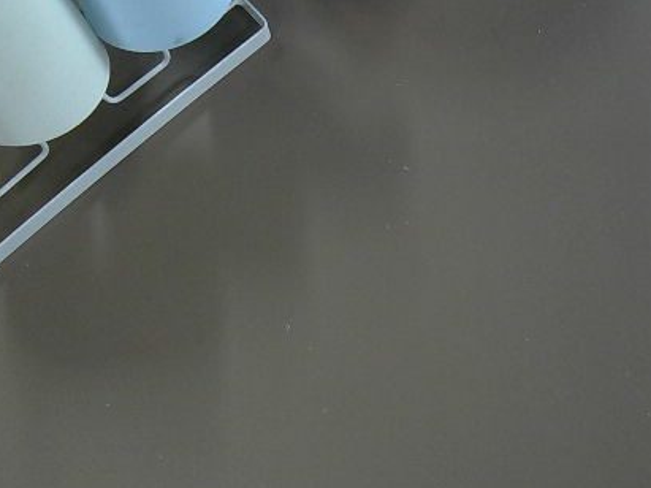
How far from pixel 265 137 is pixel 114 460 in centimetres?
19.3

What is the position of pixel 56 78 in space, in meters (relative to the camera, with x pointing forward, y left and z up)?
(0.328, 0.117, 0.072)

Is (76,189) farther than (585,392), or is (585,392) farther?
(76,189)

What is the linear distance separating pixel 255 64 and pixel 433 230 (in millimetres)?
147

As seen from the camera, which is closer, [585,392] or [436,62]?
[585,392]

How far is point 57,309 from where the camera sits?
16.32 inches

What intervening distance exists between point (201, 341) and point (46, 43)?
170 mm

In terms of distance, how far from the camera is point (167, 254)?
0.42 metres

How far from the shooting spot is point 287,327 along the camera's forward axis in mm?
402

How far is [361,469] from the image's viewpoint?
1.247 feet

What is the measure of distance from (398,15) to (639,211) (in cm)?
18.3

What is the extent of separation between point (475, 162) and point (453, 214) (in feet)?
0.11

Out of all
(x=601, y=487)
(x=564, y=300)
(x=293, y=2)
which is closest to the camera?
(x=601, y=487)

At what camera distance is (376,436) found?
38.4 centimetres

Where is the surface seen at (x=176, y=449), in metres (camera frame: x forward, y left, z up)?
(0.391, 0.077, -0.107)

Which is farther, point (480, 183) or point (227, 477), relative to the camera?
point (480, 183)

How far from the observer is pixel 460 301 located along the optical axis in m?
0.40

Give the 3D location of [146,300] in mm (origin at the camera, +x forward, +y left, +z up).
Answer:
(412, 98, -31)

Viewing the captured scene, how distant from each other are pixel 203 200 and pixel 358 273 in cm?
9.8

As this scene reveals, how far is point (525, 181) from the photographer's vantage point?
411 millimetres

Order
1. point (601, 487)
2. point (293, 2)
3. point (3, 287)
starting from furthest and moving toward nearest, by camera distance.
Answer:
point (293, 2), point (3, 287), point (601, 487)

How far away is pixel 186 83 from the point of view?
43.8cm

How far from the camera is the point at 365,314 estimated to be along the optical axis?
0.40 meters
